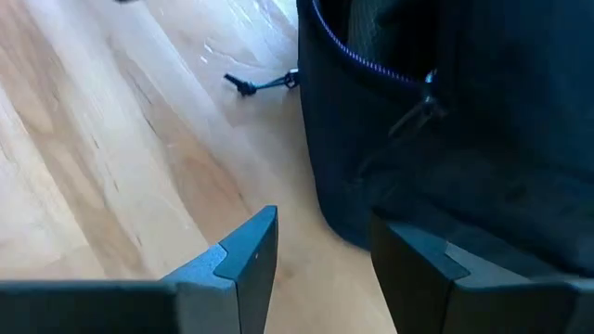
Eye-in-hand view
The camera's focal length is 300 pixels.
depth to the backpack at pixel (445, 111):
0.091 m.
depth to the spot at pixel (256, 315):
0.071 m.
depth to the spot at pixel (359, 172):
0.126 m.
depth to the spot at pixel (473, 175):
0.102 m.
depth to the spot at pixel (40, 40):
0.169 m.
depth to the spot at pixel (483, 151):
0.095 m.
